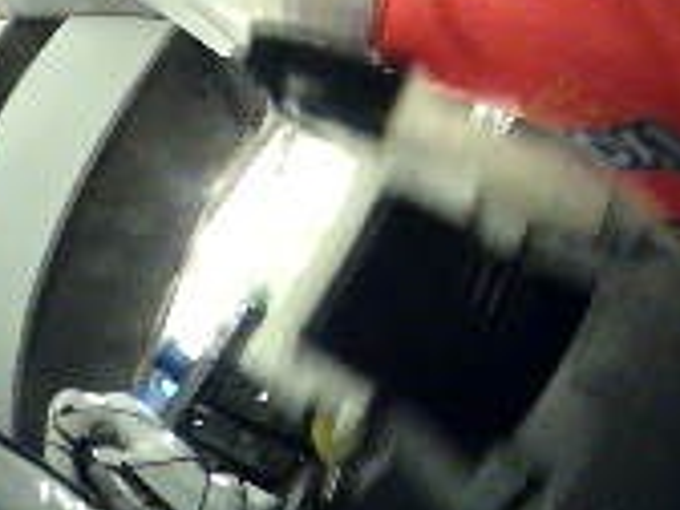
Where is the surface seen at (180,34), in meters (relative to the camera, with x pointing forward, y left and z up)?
(1.471, 1.013, 1.420)

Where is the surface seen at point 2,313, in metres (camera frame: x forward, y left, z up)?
(1.195, 1.968, -0.553)

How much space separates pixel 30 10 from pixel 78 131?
6.786ft

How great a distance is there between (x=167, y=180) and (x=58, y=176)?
90.4 centimetres

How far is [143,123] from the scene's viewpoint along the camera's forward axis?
1575 millimetres

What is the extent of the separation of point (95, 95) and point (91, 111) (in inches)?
5.07

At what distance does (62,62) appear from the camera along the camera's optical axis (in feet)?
4.36

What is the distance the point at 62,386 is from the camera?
1842 mm

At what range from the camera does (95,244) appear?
63.79 inches

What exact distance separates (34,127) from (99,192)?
2.440ft

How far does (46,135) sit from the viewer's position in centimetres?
127.2

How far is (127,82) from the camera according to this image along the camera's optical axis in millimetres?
1344

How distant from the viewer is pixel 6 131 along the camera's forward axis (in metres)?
1.25

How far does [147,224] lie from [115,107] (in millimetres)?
1022

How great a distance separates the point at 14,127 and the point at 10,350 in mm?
1578

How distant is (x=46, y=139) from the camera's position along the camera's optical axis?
126.9 centimetres

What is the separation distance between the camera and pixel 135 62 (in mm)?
1363

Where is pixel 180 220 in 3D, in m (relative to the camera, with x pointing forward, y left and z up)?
(2.531, 1.425, 0.258)
